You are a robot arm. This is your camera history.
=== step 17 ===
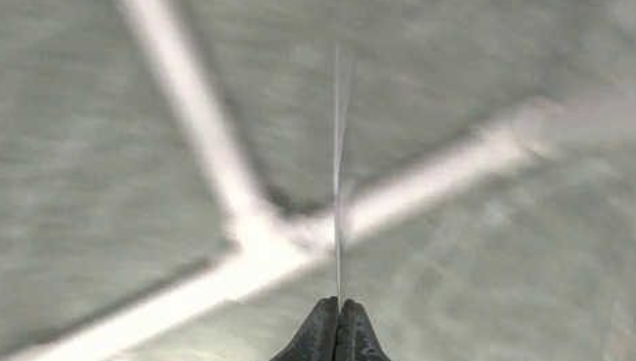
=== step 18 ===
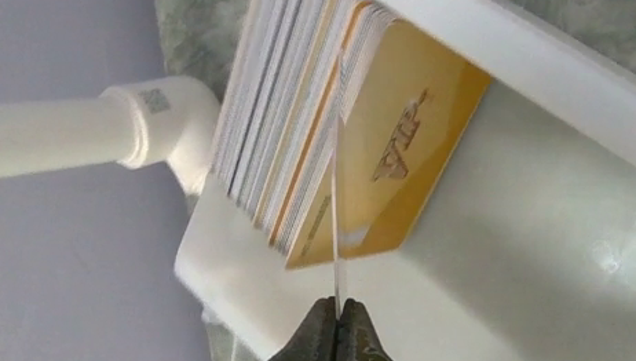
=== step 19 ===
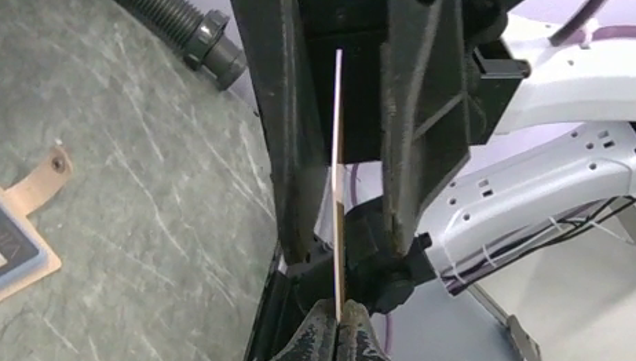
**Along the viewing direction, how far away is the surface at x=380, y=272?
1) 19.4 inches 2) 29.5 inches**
1)

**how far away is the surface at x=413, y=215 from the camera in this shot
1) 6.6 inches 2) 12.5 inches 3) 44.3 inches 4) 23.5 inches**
1)

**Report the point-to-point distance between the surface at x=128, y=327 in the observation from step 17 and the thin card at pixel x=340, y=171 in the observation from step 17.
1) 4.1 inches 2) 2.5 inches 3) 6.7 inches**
3)

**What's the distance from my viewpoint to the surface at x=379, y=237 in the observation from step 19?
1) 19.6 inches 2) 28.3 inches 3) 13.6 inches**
1)

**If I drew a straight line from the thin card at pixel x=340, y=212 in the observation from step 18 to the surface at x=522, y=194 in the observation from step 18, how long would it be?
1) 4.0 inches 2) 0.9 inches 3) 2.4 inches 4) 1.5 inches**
3)

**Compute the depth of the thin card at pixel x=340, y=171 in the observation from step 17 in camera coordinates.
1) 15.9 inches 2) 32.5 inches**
1)

